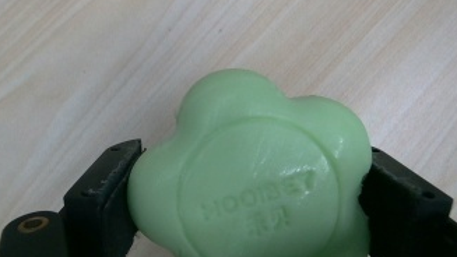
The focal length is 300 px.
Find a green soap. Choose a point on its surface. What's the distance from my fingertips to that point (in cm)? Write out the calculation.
Where the fingertips would meet: at (239, 161), depth ≈ 11.4 cm
Green soap: at (243, 190), depth ≈ 7.2 cm
Forward = object depth - fingertip depth = 7.2 - 11.4 = -4.2 cm
Right of the fingertips ≈ -0.3 cm
Down from the fingertips ≈ 0.4 cm
Total distance = sqrt(forward^2 + right^2 + down^2) = sqrt((-4.2)^2 + (-0.3)^2 + 0.4^2) = 4.2 cm
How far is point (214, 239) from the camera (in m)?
0.074
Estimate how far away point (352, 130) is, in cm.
7.7
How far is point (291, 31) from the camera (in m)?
0.153
